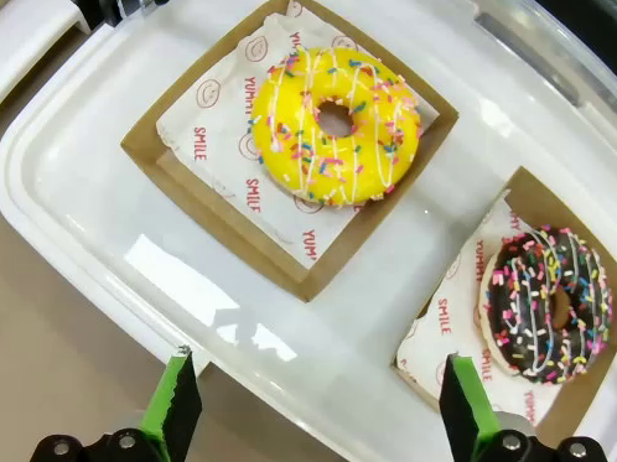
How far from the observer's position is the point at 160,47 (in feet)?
0.849

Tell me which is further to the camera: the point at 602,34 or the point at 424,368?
the point at 424,368

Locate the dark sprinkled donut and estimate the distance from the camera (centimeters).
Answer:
(546, 302), 22.4 centimeters

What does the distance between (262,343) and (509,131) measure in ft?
0.702

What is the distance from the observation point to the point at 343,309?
0.804 ft

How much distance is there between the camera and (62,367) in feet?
0.736

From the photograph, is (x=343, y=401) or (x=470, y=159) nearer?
(x=343, y=401)

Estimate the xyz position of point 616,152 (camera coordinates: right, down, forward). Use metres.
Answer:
(0.243, -0.063, 0.294)

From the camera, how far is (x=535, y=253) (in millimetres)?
231

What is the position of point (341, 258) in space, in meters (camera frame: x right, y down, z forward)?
(0.017, 0.014, 0.235)

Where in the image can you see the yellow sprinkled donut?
(335, 124)

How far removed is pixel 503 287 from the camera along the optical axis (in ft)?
0.749

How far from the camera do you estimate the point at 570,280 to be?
0.759ft

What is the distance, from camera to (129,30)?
0.245 meters

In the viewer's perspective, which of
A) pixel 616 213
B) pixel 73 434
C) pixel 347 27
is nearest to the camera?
pixel 73 434

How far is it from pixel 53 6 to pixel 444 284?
319 millimetres

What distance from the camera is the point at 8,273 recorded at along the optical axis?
22.9 centimetres

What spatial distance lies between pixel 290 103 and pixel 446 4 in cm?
16.9
